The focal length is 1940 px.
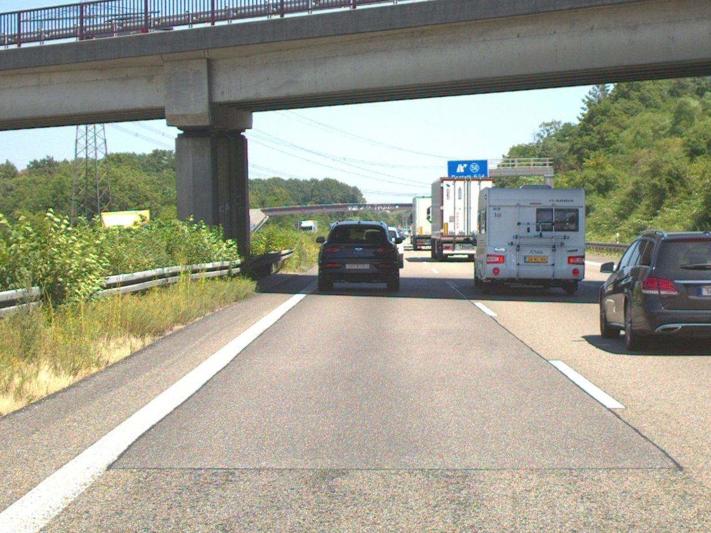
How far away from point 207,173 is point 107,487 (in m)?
39.4

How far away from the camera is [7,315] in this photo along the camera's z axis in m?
22.3

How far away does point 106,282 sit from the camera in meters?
26.1

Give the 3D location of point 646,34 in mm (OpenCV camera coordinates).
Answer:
(6038, -4784, 40045)

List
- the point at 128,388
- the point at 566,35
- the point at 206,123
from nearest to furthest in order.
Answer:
the point at 128,388 < the point at 566,35 < the point at 206,123

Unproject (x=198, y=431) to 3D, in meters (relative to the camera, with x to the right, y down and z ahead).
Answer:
(-1.17, 1.22, 14.50)

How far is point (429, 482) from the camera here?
38.4ft

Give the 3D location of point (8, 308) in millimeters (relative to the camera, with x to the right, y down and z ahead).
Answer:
(-3989, 473, 22436)

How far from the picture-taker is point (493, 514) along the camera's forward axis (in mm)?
10433

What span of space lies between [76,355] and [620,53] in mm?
22953

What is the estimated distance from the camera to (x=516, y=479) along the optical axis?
11.8 metres

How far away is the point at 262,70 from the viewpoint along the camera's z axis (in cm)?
4830

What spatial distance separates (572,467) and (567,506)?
5.65 feet

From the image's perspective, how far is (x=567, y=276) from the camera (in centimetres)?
4248

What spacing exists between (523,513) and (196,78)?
3980 cm

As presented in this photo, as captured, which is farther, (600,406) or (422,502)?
(600,406)

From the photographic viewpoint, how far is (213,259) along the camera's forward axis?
39.2 metres

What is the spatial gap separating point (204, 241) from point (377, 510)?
3221cm

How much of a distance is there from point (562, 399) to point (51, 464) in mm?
6187

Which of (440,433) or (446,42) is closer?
(440,433)

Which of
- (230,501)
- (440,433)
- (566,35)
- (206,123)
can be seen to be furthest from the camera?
(206,123)

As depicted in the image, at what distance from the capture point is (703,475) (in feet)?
39.4

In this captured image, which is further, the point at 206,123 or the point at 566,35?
the point at 206,123
